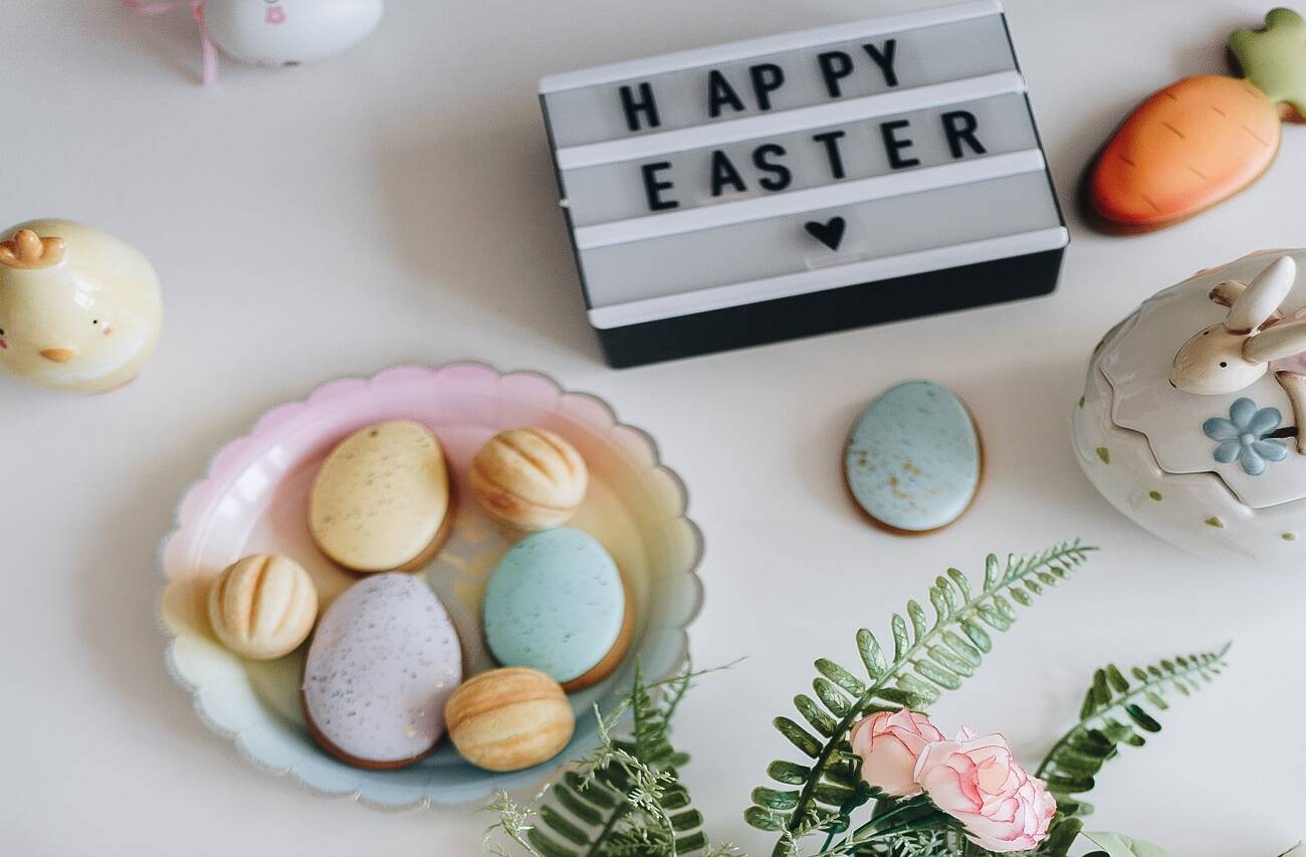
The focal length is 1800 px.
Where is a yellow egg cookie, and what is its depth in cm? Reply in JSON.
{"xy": [383, 499], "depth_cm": 63.6}
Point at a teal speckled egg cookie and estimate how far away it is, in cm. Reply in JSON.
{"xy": [558, 608], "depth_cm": 62.2}
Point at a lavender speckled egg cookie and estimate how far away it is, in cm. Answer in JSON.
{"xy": [382, 672], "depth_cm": 61.7}
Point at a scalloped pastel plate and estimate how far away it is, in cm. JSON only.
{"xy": [457, 575], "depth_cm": 65.4}
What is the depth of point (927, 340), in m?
0.669
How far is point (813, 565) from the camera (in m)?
0.649
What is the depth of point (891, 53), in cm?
65.8
